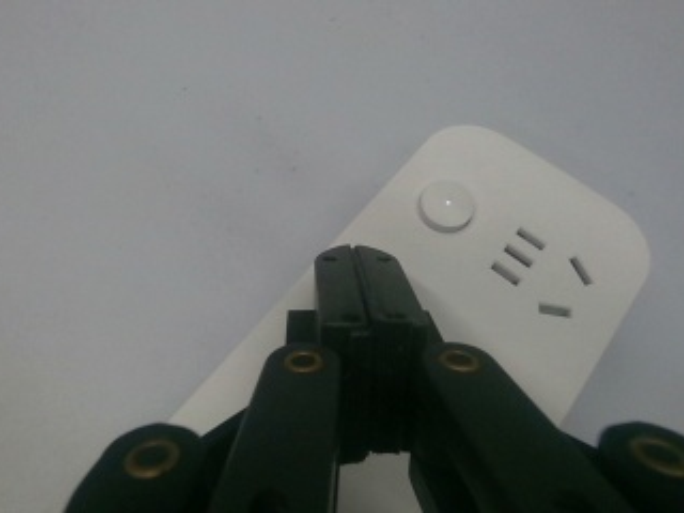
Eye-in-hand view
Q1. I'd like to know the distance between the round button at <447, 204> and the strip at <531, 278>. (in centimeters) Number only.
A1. 2.7

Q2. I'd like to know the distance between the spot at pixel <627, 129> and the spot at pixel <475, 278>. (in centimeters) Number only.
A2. 11.2

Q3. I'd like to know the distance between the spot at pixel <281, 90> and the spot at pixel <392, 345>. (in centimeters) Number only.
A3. 13.1

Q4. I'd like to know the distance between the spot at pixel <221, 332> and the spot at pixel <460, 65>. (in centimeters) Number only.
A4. 13.9

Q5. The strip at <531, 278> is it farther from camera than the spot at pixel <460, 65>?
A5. no

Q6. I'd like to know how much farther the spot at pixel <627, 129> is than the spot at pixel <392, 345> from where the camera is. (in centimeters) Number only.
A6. 10.8

